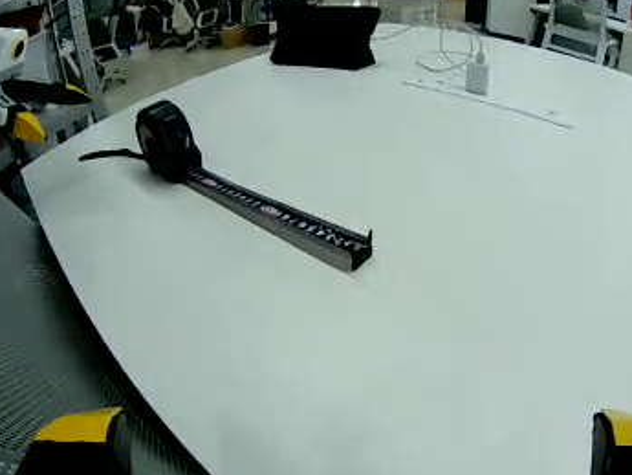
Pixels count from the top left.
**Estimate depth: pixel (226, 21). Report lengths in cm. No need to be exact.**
approx. 453 cm

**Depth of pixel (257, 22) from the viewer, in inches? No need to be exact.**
approx. 180 in

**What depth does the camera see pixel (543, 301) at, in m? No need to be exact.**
approx. 0.24 m

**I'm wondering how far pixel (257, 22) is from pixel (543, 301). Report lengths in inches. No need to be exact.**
approx. 208 in

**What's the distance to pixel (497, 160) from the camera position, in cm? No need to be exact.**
approx. 40 cm

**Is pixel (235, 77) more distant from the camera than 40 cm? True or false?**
true

